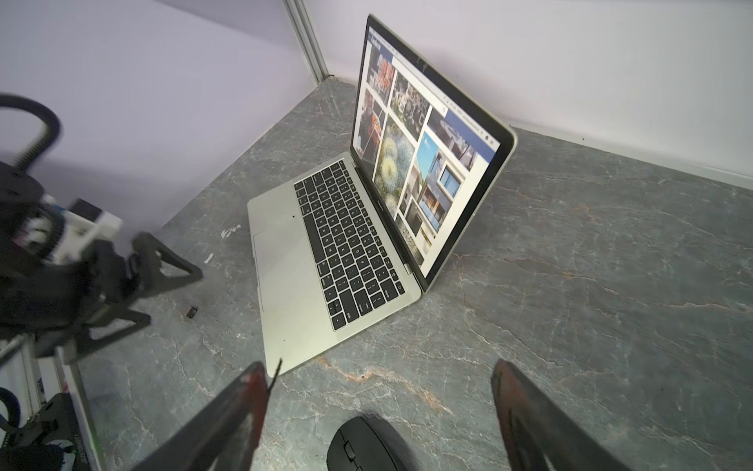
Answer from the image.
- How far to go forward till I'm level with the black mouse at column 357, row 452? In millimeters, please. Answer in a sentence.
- In the pointing direction, the distance still to close between the jaws and the black mouse at column 357, row 452 is 75 mm.
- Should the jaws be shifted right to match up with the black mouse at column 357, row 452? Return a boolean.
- False
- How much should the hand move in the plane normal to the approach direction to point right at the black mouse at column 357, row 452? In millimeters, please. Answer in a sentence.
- Aligning the claw with the black mouse at column 357, row 452 in gripper coordinates takes 22 mm to the left and 205 mm down.
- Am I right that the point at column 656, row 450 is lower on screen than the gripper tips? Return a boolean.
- True.
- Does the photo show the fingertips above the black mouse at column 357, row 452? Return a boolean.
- True.
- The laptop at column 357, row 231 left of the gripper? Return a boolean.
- True
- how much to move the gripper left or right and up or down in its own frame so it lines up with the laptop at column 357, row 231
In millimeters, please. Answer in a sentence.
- The in-plane displacement from the gripper axis to the laptop at column 357, row 231 amounts to 36 mm to the left and 98 mm down.
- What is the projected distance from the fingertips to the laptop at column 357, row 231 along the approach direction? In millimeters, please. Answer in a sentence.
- Counting only the direction the gripper points, the laptop at column 357, row 231 is ahead of the jaw tips by 302 mm.
